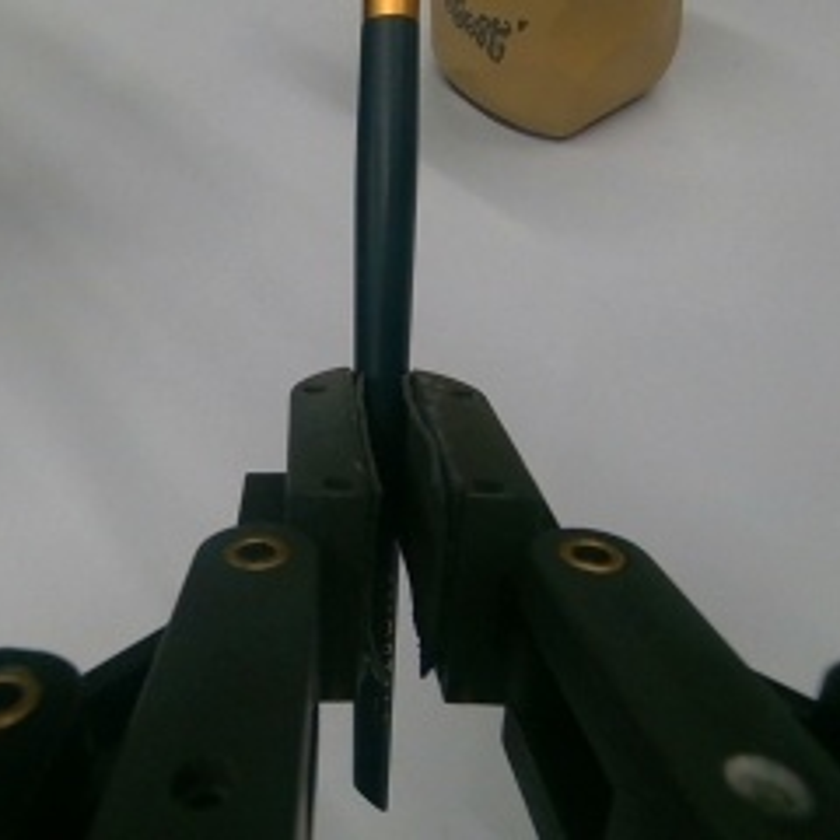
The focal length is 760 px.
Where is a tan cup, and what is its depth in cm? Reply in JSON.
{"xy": [551, 61], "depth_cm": 23.2}
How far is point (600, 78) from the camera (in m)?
0.24
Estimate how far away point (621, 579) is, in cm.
6.8
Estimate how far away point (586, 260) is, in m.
0.23
